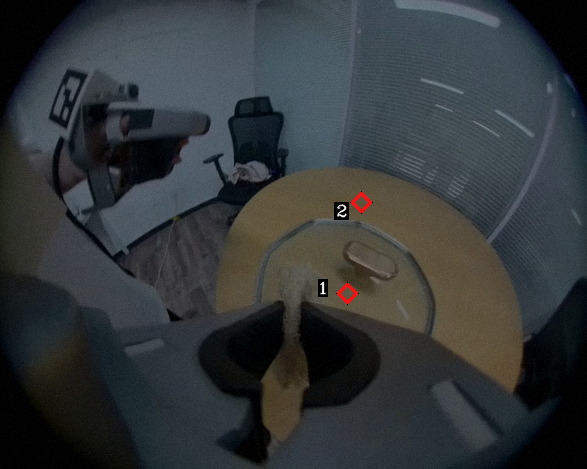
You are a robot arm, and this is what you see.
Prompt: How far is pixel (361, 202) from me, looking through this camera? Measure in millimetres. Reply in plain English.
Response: The camera is 407 mm from pixel (361, 202).

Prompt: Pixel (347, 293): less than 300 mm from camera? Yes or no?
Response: yes

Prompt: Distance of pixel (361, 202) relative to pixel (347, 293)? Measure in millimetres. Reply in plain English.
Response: The distance is about 312 mm.

